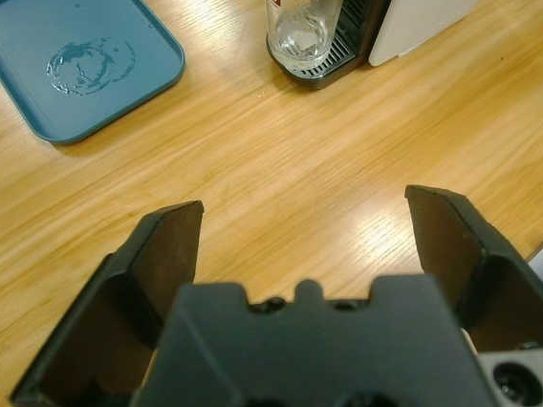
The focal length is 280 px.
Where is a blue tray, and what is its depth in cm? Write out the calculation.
Location: (80, 52)
Edges: (3, 83), (141, 0)
Span in pixels = √((141 − 3)² + (83 − 0)²) = 161 px
Physical span ≈ 17.1 cm
Distance from the camera = focal length × physical span ÷ span in pixels = 280 × 17.1 ÷ 161 = 29.7 cm
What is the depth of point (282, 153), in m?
0.30
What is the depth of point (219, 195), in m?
0.28
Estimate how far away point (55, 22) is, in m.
0.31
